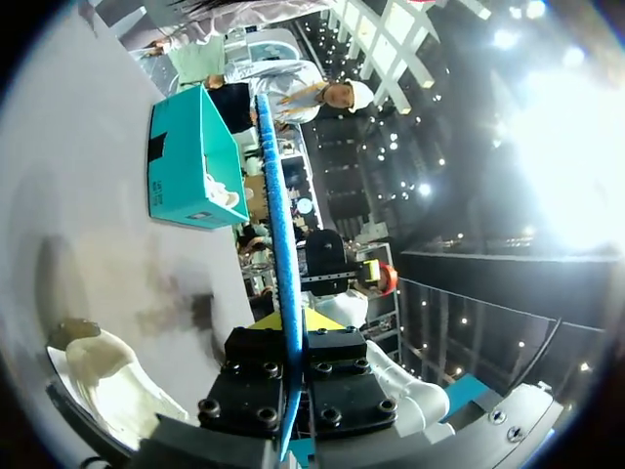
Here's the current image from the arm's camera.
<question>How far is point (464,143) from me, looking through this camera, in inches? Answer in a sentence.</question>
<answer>In camera coordinates, point (464,143) has a depth of 126.6 inches.</answer>
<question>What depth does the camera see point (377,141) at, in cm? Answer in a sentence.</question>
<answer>The distance between the lens and point (377,141) is 621.0 centimetres.</answer>
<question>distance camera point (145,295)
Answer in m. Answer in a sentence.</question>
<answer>The camera sees point (145,295) at a depth of 0.266 metres.</answer>
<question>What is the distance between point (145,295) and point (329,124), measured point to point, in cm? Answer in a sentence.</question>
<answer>The distance of point (145,295) from point (329,124) is about 748.1 centimetres.</answer>
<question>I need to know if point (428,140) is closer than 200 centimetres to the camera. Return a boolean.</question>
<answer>False</answer>
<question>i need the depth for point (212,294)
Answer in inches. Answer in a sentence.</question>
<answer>Along the camera's viewing axis, point (212,294) is 22.1 inches out.</answer>
